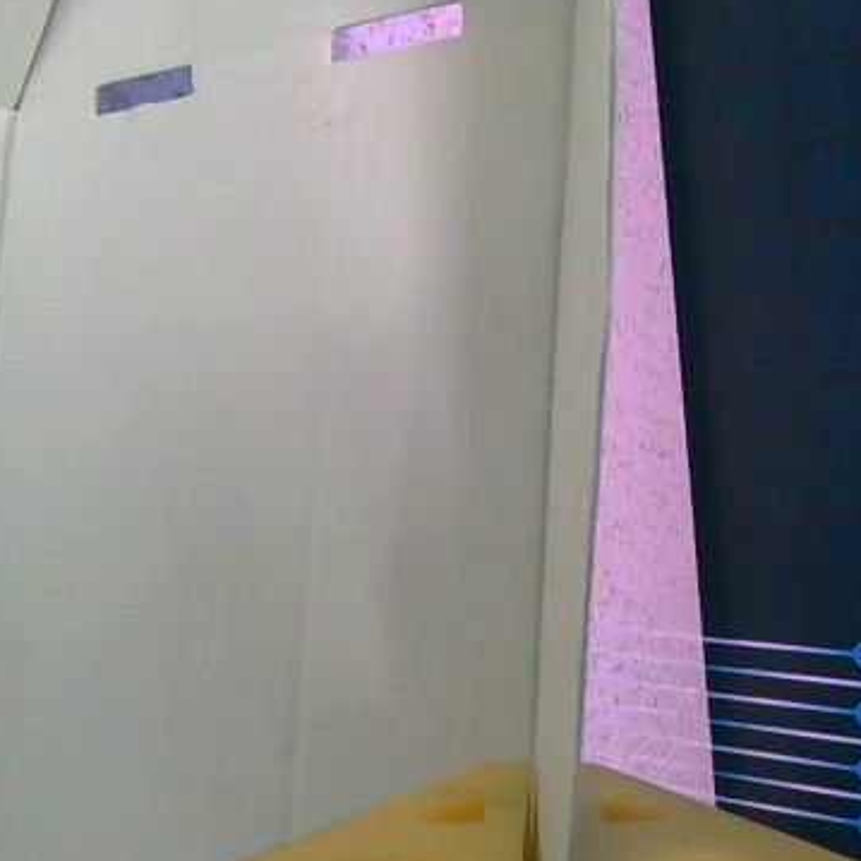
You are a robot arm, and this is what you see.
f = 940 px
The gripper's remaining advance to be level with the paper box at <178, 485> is 6 cm.
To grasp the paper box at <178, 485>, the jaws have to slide left.
